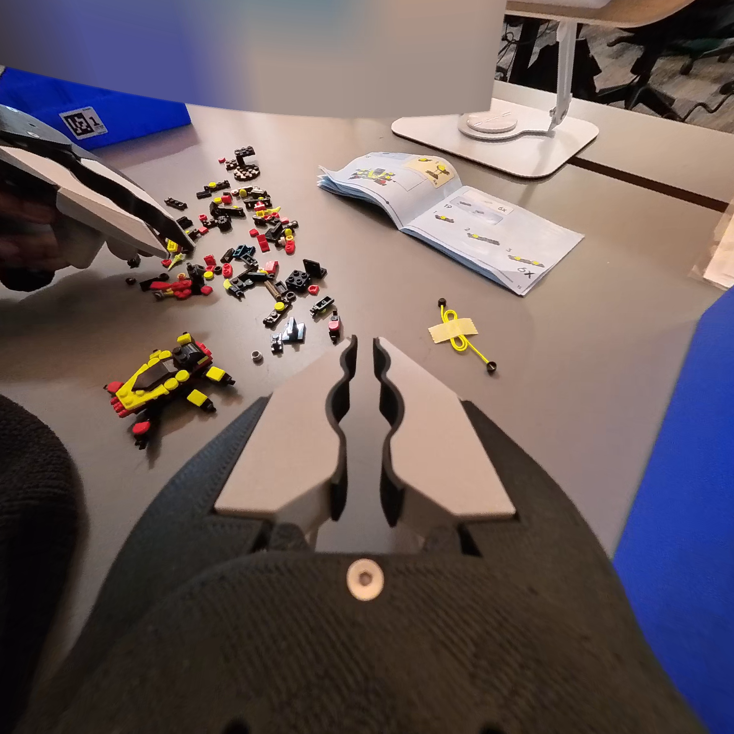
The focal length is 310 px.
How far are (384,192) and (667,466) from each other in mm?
299

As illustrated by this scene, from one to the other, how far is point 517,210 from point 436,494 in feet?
1.08

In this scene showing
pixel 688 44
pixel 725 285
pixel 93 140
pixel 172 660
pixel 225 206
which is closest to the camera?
pixel 172 660

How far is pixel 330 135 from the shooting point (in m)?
0.42

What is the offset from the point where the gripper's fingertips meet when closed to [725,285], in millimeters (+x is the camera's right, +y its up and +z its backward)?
(279, 49, -86)

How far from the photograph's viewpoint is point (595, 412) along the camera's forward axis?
0.633ft

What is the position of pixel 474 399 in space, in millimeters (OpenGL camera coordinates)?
(71, -22, -203)

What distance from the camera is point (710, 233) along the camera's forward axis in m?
0.28

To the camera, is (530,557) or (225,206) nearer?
(530,557)

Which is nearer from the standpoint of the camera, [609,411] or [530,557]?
[530,557]

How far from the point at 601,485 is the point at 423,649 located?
17.8cm

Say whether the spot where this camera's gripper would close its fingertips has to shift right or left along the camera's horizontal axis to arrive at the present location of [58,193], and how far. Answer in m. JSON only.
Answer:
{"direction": "left", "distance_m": 0.194}

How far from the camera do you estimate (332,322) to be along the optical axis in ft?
0.76

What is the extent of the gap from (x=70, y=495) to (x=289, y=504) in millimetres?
195

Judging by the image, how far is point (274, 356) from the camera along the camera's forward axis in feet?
0.76

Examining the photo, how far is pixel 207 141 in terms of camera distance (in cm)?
43.6

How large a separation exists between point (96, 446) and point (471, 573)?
0.24 m

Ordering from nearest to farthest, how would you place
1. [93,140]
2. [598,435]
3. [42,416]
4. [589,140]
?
[598,435]
[42,416]
[589,140]
[93,140]

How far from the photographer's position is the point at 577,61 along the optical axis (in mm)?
1460

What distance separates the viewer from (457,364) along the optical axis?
0.713ft

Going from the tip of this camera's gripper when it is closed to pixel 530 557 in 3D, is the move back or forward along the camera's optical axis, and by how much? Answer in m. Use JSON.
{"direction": "back", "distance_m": 0.096}

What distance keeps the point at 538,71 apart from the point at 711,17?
0.62 m

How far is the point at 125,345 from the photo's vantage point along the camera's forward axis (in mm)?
243

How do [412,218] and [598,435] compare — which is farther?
[412,218]

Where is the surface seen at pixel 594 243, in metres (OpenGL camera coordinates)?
(0.205, 0.111, -0.277)

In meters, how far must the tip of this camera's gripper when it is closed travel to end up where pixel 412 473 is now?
0.09

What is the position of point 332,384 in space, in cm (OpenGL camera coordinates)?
(-1.1, -0.6, -10.1)
